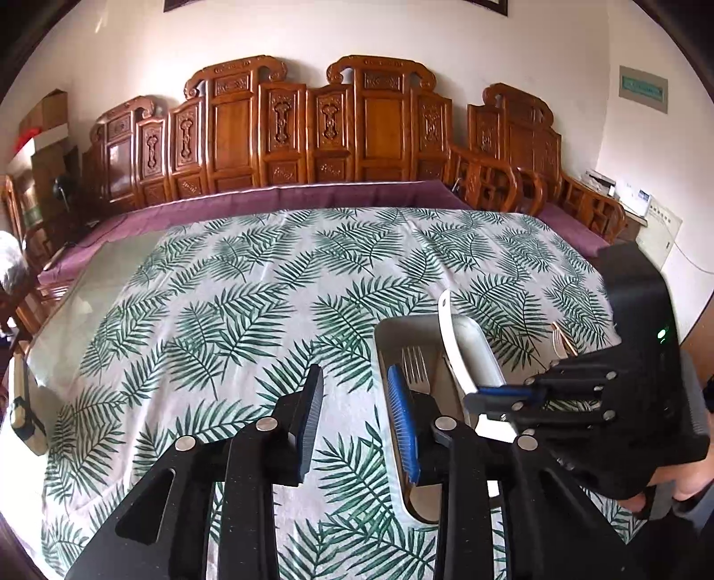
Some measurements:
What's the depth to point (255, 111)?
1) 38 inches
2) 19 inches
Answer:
1)
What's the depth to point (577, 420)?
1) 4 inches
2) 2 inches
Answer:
1)
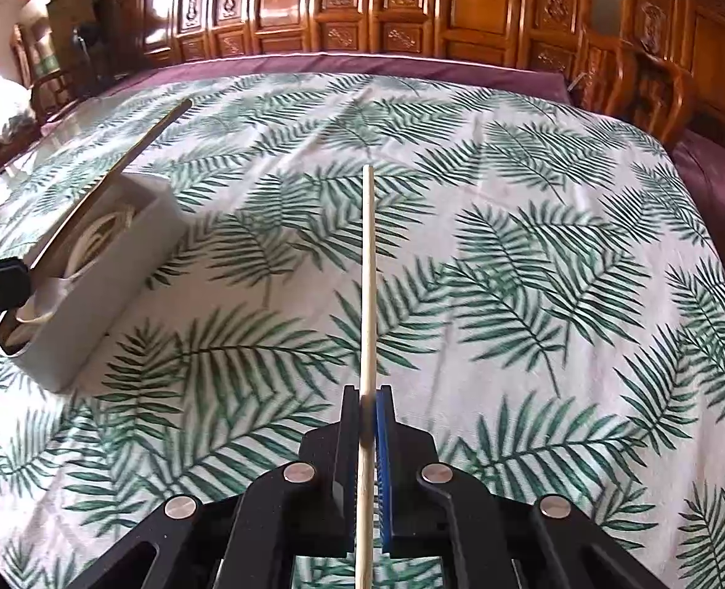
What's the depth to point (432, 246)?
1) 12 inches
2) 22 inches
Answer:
1)
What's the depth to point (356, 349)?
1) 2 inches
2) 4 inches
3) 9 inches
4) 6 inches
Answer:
3)
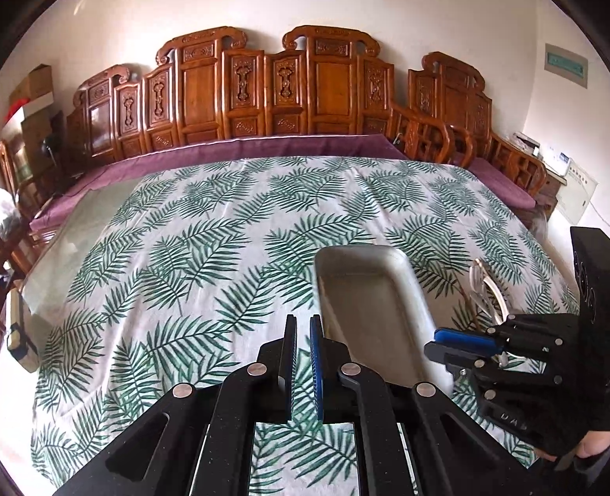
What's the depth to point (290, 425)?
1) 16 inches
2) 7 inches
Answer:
2)
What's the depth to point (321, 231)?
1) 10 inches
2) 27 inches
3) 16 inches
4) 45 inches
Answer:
3)
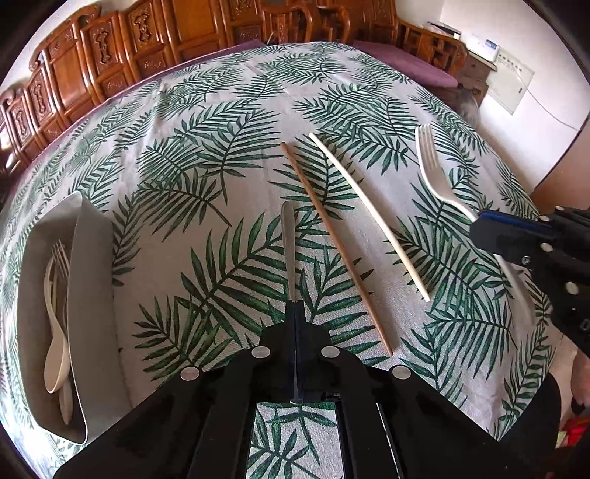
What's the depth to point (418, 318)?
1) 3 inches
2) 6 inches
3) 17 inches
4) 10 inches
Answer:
2)
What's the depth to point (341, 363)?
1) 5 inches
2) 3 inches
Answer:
2)
